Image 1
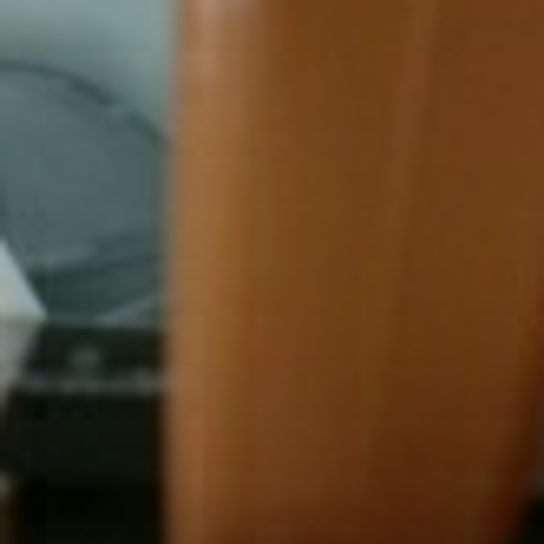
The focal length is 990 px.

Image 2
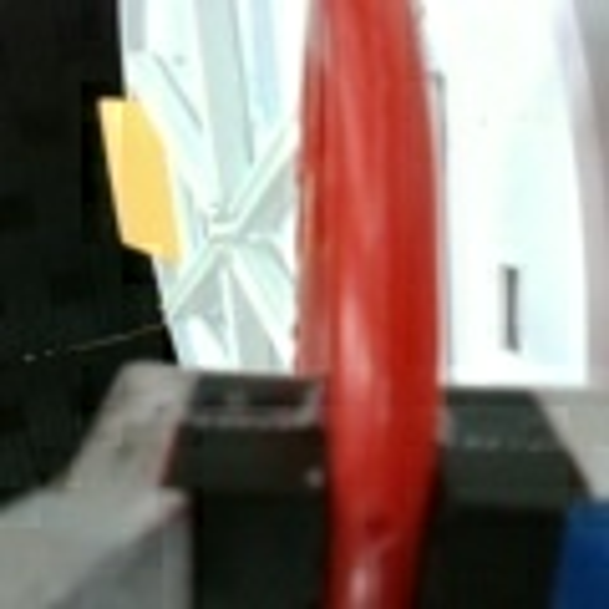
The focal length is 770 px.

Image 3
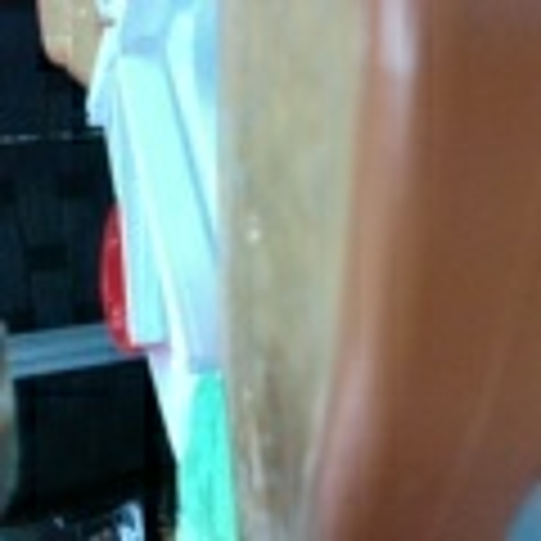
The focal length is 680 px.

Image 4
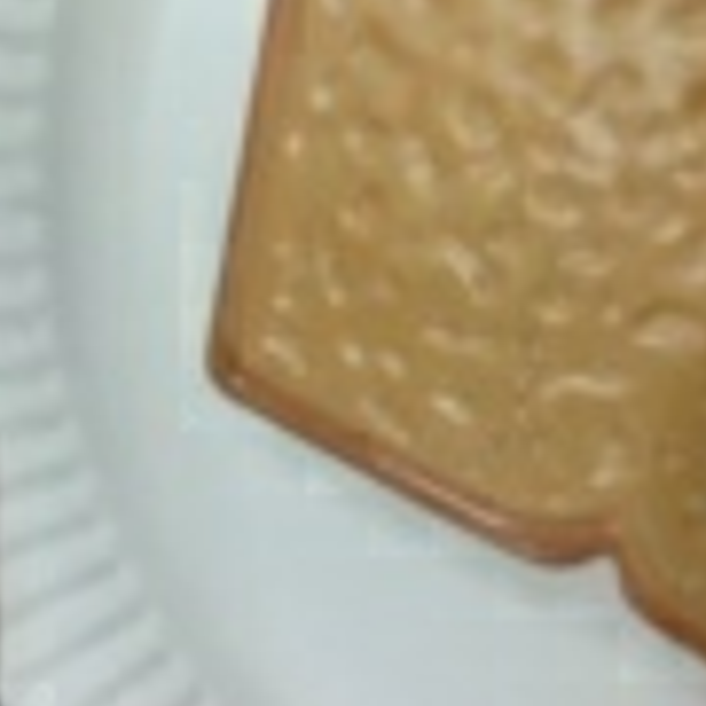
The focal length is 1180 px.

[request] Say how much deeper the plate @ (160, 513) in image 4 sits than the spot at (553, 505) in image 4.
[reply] Approximately 49 mm
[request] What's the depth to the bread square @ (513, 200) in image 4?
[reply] Approximately 116 mm
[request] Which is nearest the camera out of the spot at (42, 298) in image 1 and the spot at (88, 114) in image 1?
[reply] The spot at (42, 298) in image 1
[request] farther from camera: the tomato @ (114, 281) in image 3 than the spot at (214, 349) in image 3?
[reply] Yes
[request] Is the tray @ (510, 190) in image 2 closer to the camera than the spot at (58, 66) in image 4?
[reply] Yes
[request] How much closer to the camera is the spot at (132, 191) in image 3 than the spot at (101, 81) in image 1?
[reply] 100 mm
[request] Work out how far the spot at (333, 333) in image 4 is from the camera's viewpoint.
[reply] Approximately 132 mm
